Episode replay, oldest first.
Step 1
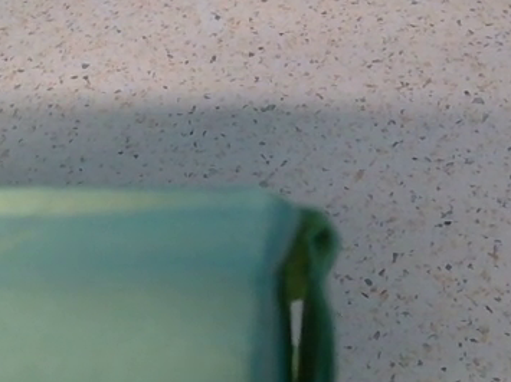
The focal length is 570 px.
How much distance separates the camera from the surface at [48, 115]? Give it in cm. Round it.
30 centimetres

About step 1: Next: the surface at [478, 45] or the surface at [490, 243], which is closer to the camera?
the surface at [490, 243]

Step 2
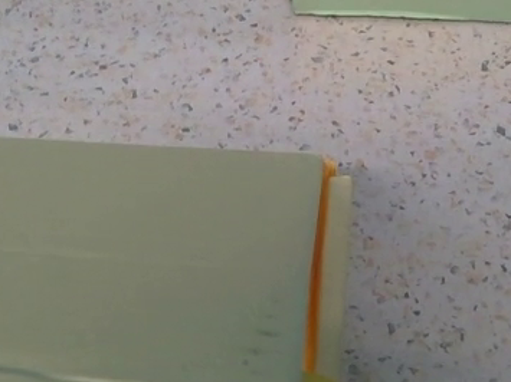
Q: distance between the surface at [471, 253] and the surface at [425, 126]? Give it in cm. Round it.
5 centimetres

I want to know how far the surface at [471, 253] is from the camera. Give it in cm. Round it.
17 centimetres

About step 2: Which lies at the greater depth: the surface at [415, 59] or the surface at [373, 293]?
the surface at [415, 59]

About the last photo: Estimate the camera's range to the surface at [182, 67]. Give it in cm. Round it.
22 centimetres

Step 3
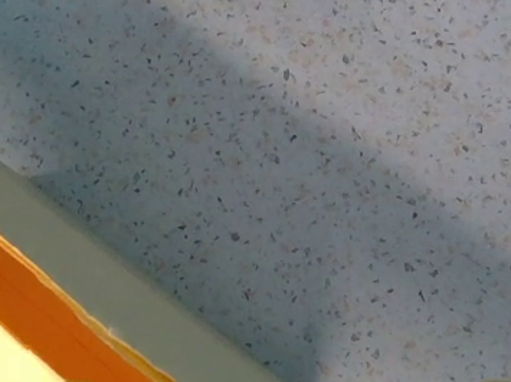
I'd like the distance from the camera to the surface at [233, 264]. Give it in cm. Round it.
23 centimetres

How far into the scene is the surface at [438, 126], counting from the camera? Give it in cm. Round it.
23 centimetres

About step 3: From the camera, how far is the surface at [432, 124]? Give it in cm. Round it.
23 centimetres

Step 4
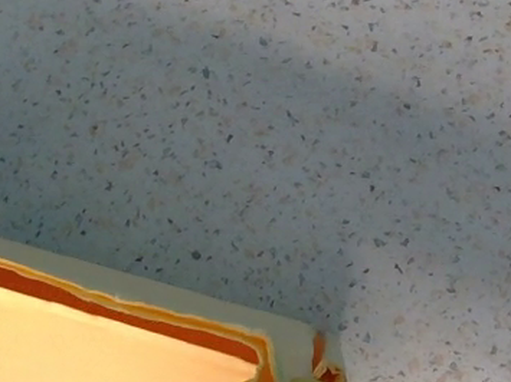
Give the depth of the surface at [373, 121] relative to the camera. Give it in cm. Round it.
22 centimetres

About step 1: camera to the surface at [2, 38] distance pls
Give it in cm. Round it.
34 centimetres

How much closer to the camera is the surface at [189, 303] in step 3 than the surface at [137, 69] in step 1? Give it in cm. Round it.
8 centimetres

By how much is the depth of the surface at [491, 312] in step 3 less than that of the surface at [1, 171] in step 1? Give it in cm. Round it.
7 centimetres

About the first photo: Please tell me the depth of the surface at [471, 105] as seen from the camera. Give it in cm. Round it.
27 centimetres

